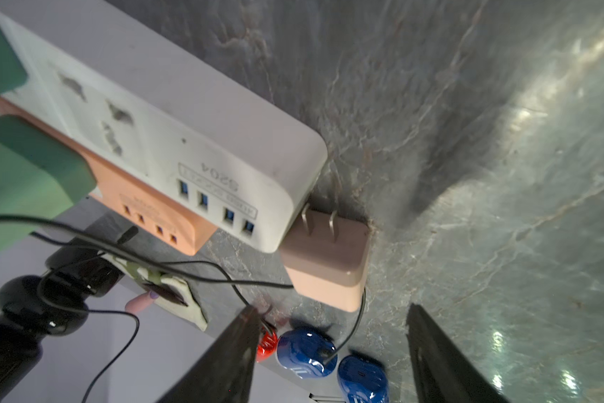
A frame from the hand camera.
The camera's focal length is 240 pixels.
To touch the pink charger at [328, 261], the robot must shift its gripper 0 centimeters left, 1 centimeter up and 2 centimeters forward.
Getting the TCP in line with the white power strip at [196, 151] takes 5 centimeters left and 6 centimeters up.
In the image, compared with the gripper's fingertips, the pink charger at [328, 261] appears higher.
